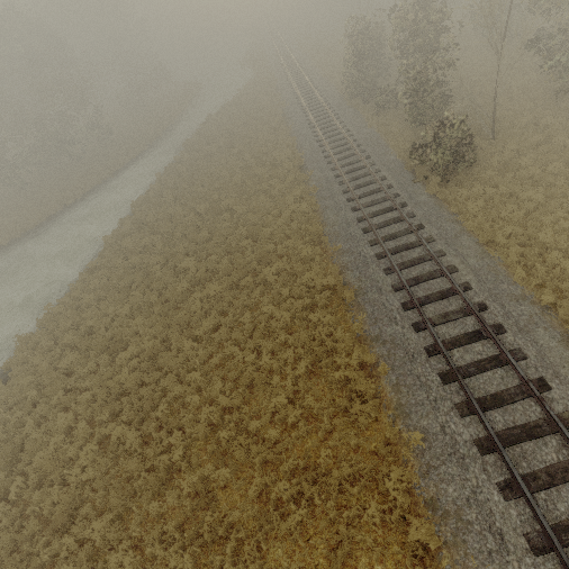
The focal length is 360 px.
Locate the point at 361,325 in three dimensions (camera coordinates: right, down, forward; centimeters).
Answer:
(286, 146, 1314)

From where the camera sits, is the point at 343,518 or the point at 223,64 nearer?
the point at 343,518

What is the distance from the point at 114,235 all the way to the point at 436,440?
23.2 meters

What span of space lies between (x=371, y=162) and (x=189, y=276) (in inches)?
480

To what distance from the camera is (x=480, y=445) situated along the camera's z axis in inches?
354

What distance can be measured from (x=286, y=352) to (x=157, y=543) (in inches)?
258

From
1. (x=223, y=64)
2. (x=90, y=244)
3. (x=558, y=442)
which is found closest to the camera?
(x=558, y=442)

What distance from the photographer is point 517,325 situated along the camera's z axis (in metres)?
10.9

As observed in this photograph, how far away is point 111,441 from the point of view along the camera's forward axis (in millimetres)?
13848

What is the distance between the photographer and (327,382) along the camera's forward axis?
1250 centimetres

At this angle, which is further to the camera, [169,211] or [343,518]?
[169,211]

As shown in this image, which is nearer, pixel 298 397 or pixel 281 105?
pixel 298 397

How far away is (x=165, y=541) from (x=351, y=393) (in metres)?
6.64

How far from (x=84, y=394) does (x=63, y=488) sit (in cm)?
353

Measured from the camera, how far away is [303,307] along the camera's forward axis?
49.0ft

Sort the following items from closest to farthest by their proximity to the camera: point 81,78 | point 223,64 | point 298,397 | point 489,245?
point 298,397, point 489,245, point 81,78, point 223,64

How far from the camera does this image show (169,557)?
33.5 feet

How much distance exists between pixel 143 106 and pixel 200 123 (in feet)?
54.1

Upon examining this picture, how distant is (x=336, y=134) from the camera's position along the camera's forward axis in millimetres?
24913

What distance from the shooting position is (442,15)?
19.6 m

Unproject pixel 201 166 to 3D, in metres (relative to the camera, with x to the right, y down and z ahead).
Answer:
(-6.63, -9.63, 29.09)

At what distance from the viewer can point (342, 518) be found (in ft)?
31.0

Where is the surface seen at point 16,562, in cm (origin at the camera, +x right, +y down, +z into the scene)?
(-782, 811, 1170)
